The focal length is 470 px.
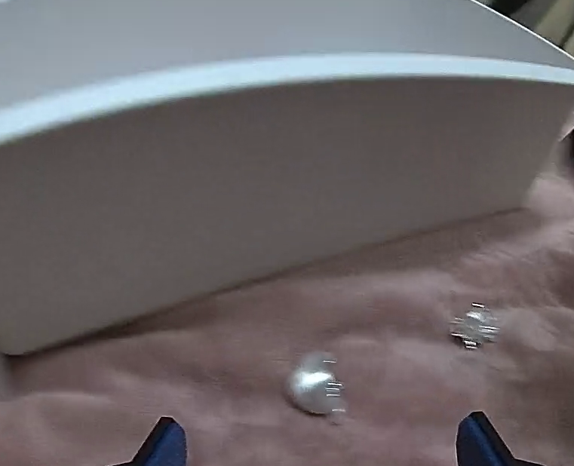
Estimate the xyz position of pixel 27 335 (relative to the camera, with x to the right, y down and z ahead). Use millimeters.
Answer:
(-94, 33, 146)

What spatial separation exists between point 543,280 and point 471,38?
15.5 centimetres

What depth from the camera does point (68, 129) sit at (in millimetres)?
102

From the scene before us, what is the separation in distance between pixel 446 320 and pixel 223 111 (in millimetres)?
127

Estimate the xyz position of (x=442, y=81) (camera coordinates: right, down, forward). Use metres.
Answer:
(0.051, -0.053, 0.146)

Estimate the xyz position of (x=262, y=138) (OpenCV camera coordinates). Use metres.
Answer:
(-0.007, -0.028, 0.135)

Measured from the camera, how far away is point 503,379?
0.531ft

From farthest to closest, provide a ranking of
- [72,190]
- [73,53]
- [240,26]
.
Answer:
[240,26] > [73,53] > [72,190]

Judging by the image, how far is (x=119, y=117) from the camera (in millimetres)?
107

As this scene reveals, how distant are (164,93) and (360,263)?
4.93 inches

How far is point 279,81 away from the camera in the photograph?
0.372ft

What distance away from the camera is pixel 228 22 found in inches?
10.27

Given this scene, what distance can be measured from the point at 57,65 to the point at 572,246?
1.017 feet

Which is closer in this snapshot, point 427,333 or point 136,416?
point 136,416

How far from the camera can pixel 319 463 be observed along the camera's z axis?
0.135 meters

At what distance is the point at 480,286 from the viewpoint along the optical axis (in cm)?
20.1

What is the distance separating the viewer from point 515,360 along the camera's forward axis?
17.0cm

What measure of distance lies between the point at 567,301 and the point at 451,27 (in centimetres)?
18.6

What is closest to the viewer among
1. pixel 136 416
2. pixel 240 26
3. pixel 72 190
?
pixel 72 190

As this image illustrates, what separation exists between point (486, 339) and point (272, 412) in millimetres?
95

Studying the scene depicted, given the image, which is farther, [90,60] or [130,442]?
[90,60]

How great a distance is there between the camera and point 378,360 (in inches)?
6.61
